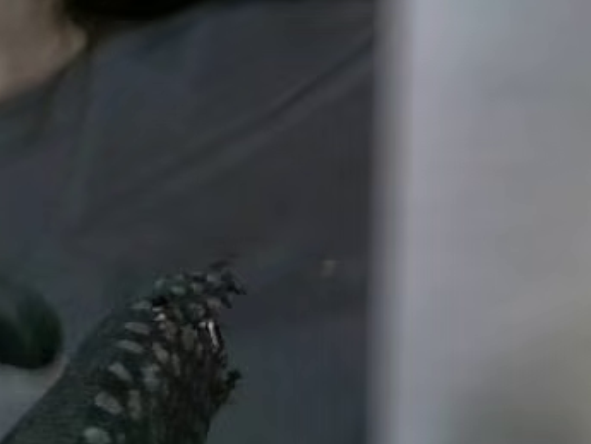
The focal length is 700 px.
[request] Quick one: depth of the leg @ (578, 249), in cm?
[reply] 5.3
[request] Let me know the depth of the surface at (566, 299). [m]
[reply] 0.054
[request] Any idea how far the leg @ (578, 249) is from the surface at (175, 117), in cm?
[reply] 43.3
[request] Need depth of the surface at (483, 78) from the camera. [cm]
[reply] 5.2
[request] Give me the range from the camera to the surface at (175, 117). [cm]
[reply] 46.8
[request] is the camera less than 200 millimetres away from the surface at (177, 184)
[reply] nope
